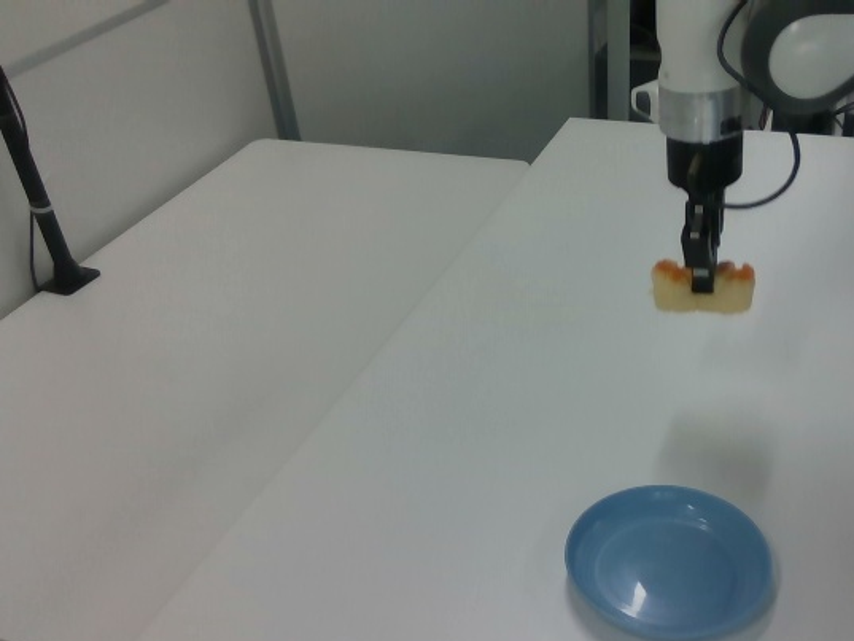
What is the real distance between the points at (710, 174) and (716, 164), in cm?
1.1
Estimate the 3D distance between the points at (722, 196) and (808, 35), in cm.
25.3
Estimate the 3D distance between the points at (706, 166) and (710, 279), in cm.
14.1
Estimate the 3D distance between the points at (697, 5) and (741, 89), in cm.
9.5
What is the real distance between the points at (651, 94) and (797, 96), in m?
0.193
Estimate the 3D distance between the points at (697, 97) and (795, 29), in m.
0.141
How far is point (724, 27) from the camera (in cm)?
86.1
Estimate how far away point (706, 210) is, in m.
0.970
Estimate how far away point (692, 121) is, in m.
0.914
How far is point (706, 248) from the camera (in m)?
0.974
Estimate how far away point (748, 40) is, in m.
0.801
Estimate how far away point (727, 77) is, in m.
0.891
